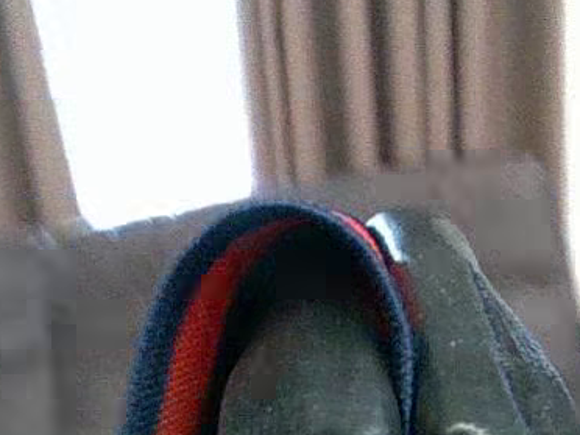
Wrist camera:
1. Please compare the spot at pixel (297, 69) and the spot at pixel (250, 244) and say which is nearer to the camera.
spot at pixel (250, 244)
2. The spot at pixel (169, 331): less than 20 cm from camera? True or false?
True
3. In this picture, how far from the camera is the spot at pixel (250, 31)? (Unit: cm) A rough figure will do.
120
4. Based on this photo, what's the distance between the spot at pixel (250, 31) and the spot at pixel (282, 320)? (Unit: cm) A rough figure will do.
119
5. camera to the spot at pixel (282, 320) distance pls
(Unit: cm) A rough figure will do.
7
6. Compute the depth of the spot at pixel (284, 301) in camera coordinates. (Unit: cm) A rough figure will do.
7
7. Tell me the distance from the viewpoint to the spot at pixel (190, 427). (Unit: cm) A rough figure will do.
7
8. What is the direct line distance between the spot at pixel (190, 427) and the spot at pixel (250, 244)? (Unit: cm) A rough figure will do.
2
